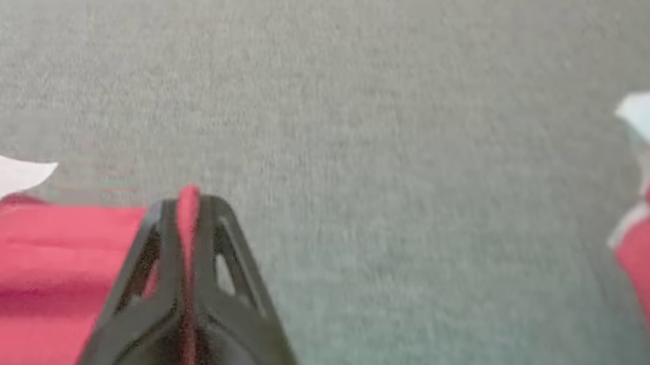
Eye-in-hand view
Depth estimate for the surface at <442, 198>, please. Around 18.0cm.
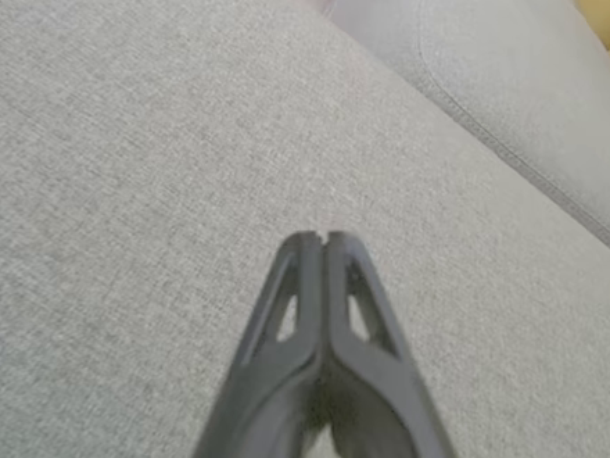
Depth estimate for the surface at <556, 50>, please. Around 89.8cm.
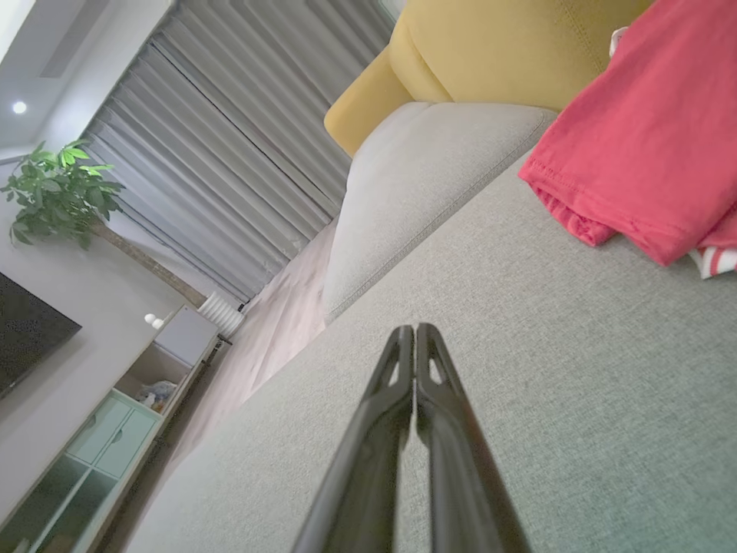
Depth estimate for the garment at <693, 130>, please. Around 17.4cm.
